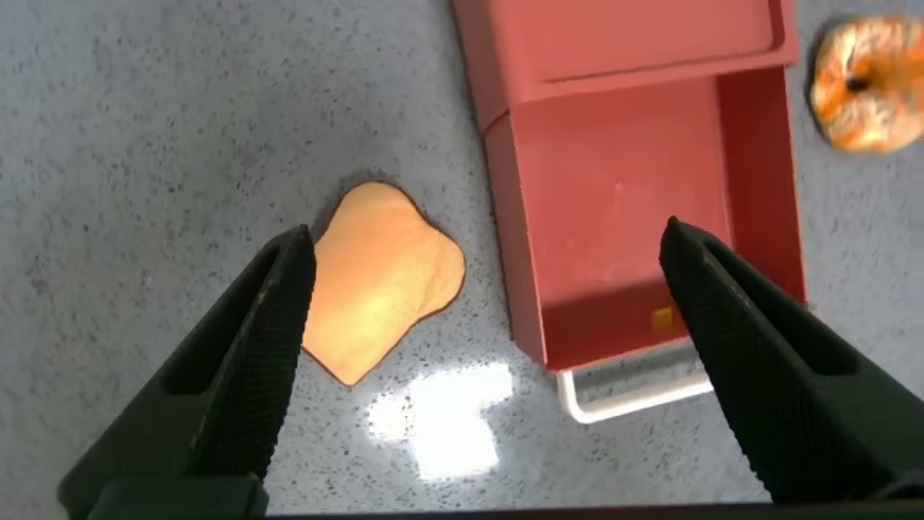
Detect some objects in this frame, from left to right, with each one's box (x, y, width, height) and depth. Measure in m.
orange bread slice toy: [303, 182, 162, 204], 0.293 m
red plastic box: [455, 0, 349, 381], 0.339 m
orange donut: [810, 17, 114, 136], 0.365 m

